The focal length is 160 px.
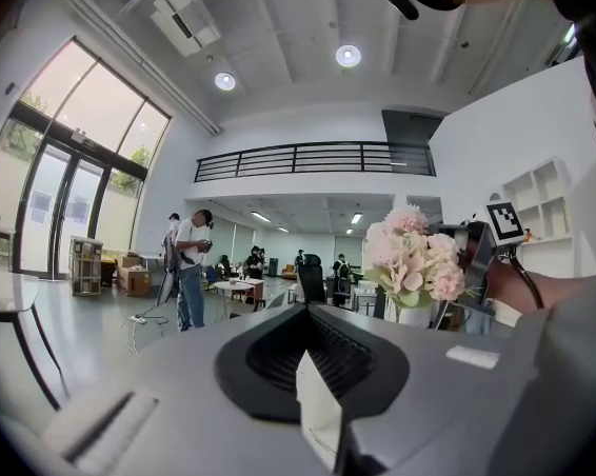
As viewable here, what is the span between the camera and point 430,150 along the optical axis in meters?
2.56

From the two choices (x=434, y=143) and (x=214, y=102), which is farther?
(x=214, y=102)

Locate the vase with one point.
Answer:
[417, 316]

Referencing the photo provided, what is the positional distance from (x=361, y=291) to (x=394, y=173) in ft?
7.81

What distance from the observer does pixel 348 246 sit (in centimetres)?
605.3

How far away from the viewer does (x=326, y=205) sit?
13.205 feet

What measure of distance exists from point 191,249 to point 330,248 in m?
4.94

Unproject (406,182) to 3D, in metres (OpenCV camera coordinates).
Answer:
(2.122, -1.059, 2.616)

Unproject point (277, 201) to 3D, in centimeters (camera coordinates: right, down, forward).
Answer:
(-58.1, -102.0, 437.9)

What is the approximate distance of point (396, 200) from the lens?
2.65m

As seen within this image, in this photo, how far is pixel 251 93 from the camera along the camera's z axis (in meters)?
3.85

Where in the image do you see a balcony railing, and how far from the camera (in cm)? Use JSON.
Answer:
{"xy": [315, 158], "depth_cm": 333.6}

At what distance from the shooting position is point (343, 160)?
318.3 centimetres

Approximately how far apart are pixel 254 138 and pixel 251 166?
934 mm

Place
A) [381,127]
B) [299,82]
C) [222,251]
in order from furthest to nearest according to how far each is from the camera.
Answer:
[222,251] > [299,82] > [381,127]

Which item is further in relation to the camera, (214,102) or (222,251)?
(222,251)

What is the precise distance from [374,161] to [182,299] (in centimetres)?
415.3

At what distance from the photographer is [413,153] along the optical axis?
9.228ft

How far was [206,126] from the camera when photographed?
13.065 feet
